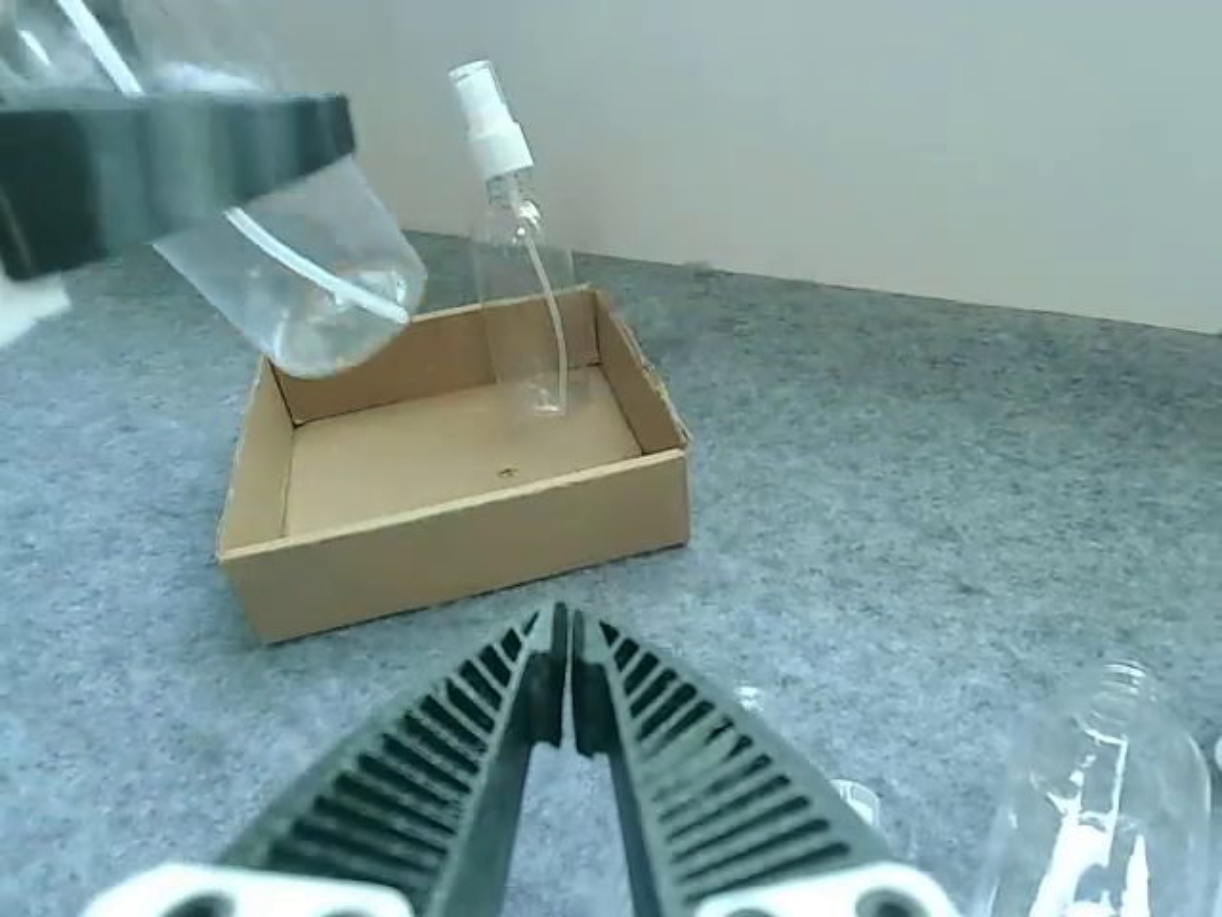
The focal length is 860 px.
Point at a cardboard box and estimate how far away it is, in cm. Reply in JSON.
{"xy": [392, 491], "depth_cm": 35.1}
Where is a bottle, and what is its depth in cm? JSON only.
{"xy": [520, 266], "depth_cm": 35.0}
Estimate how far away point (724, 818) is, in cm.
8.7
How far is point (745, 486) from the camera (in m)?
0.336
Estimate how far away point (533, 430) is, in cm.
37.8
